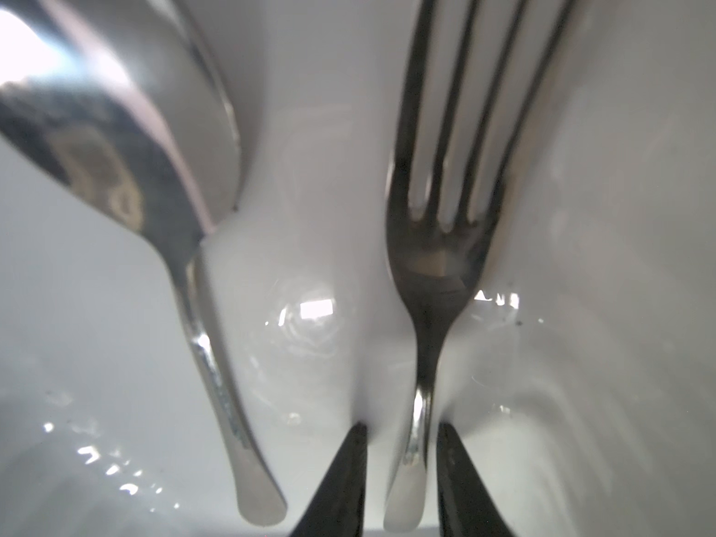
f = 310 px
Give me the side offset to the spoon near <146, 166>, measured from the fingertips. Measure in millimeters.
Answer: 40 millimeters left
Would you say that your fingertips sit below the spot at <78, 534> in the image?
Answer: no
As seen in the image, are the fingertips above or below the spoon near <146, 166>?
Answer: below
